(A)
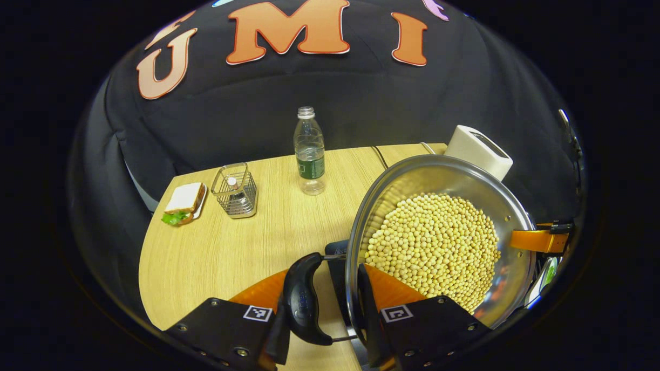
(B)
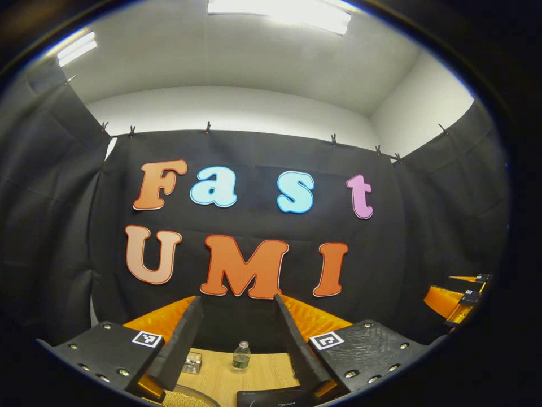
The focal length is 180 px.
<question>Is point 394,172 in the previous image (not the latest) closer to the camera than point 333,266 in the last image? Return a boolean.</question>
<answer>true</answer>
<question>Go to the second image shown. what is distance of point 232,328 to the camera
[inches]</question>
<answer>around 22.9 inches</answer>
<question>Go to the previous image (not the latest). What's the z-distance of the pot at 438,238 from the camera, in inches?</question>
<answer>around 6.5 inches</answer>
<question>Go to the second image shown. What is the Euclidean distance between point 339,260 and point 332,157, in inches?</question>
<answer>around 23.1 inches</answer>
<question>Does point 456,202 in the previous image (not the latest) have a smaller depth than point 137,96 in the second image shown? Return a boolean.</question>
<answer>true</answer>
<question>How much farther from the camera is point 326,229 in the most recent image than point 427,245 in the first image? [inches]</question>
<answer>23.7 inches</answer>
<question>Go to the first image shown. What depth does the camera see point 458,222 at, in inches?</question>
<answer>around 6.9 inches</answer>
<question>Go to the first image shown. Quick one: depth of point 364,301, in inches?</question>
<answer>around 3.2 inches</answer>
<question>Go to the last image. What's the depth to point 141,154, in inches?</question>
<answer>around 29.0 inches</answer>
